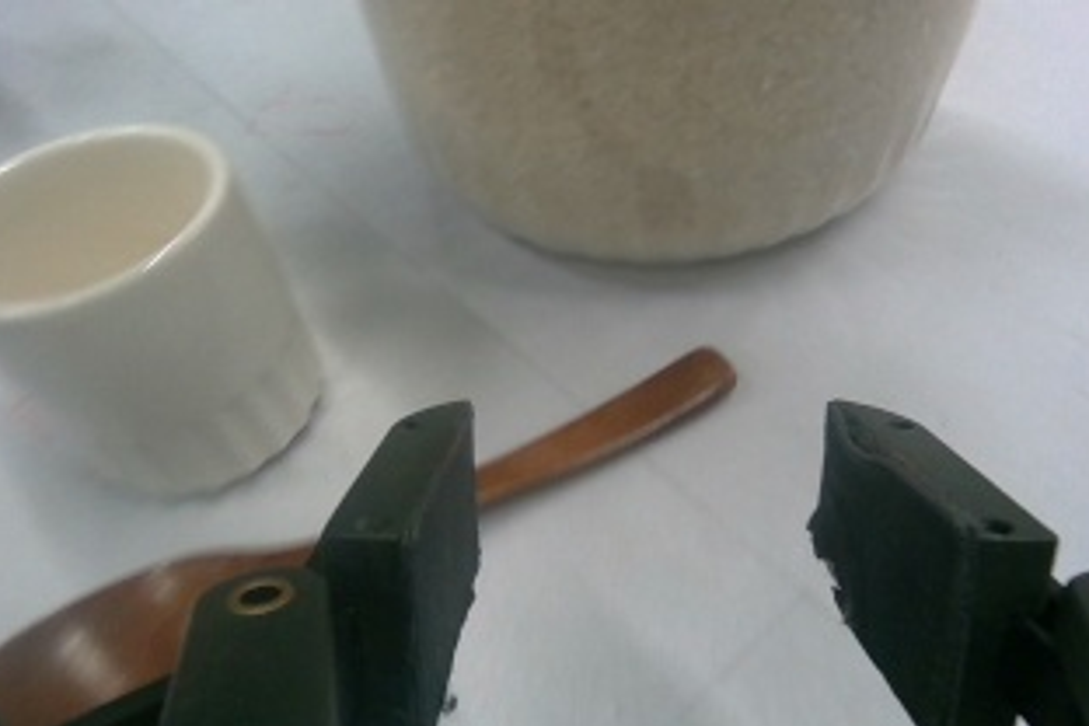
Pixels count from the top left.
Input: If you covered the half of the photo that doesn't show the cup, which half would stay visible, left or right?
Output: left
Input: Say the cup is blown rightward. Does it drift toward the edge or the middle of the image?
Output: the middle
